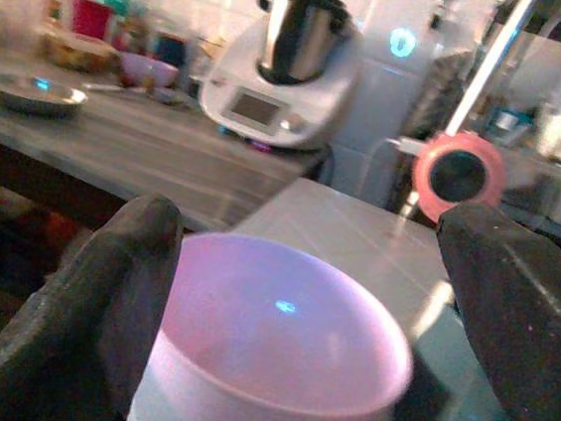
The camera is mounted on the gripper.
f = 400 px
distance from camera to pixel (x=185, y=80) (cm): 110.3
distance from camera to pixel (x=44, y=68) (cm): 90.1
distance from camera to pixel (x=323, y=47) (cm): 82.3
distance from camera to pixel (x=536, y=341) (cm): 6.5
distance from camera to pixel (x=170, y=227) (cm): 8.9
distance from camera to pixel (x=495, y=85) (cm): 75.5
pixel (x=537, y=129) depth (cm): 82.7
